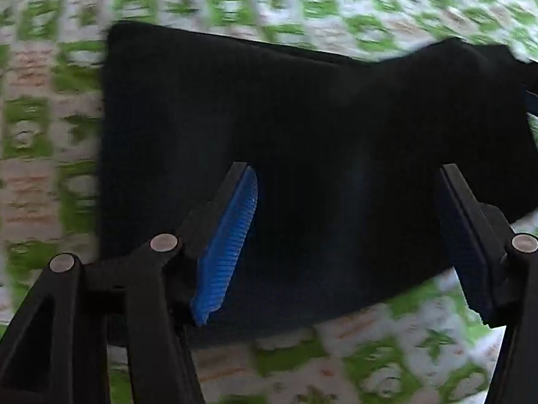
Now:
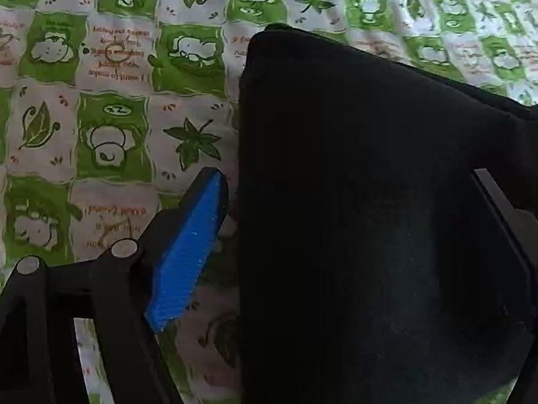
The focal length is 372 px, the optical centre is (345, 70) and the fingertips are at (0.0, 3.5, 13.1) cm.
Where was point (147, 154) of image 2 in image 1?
[49, 137]
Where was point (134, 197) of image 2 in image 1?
[41, 168]
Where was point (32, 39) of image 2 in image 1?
out of view
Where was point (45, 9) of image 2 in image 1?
out of view
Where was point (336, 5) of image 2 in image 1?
[200, 10]
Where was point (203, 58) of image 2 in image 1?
[91, 63]
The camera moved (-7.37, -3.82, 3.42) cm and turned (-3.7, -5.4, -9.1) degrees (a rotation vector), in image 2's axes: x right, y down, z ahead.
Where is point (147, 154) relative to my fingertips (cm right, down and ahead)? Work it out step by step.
Same point in image 1: (49, 137)
Lens distortion: noticeable, but triangulation still works here
With the camera's turn undone = (49, 137) rotated by (3.7, 5.4, 9.1) degrees = (99, 68)
Shift in y = 68 − 154 = -86 px
Pixels from centre = 68 − 70 = -2 px
Depth = (focal length × move down − pixels from centre × move ahead) / shift = (372 × (-3.82) − (-2) × 3.42) / (-86) = (-1421.04 − (-6.84)) / (-86) = -1414.2 / (-86) = 16.4 cm
Right of the camera ≈ -9.9 cm
Down from the camera ≈ 4.2 cm
From the fingertips = (right, down, depth) − fingertips = (-9.9, 4.2, 16.4) − (0.0, 3.5, 13.1) = (-9.9, 0.7, 3.3) cm
Between the fingers? no
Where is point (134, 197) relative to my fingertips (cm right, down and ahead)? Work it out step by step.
Same point in image 1: (41, 168)
Lens distortion: noticeable, but triangulation still works here
With the camera's turn undone = (41, 168) rotated by (3.7, 5.4, 9.1) degrees = (89, 94)
Shift in y = 94 − 197 = -103 px
Pixels from centre = 94 − 70 = 24 px
Depth = (focal length × move down − pixels from centre × move ahead) / shift = (372 × (-3.82) − 24 × 3.42) / (-103) = (-1421.04 − 82.08) / (-103) = -1503.12 / (-103) = 14.6 cm
Right of the camera ≈ -9.8 cm
Down from the camera ≈ 5.9 cm
From the fingertips = (right, down, depth) − fingertips = (-9.8, 5.9, 14.6) − (0.0, 3.5, 13.1) = (-9.8, 2.4, 1.5) cm
Between the fingers? no
